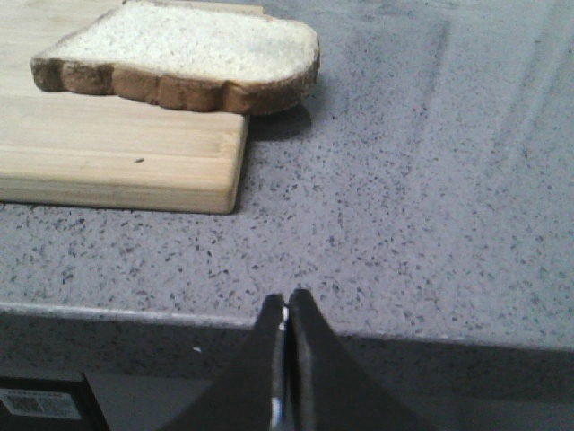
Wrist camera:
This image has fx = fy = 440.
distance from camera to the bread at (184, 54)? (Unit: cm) 24.0 centimetres
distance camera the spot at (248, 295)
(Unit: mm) 161 millimetres
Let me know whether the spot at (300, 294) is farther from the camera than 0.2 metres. nope
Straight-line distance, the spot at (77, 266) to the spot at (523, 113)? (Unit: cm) 27.0 centimetres
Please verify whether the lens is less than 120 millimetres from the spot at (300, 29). nope
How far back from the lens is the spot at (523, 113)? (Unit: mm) 284 millimetres
